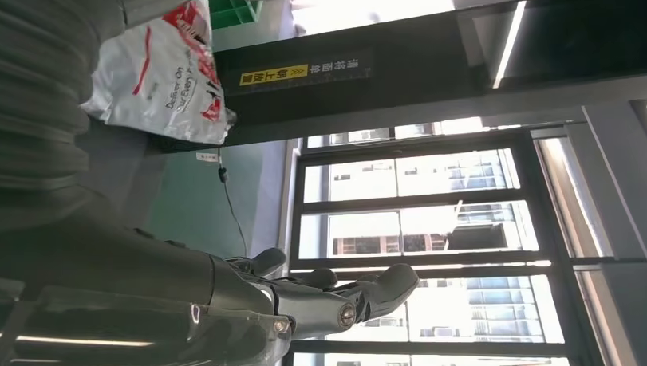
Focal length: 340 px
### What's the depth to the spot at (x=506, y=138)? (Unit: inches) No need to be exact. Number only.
97

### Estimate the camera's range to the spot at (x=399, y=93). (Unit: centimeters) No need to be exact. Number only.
34

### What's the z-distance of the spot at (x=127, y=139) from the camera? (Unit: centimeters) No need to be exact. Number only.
35

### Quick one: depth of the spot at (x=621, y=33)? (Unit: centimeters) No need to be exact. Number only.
31

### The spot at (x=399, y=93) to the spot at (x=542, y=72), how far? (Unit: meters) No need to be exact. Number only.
0.13

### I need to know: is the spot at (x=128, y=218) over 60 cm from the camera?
No.

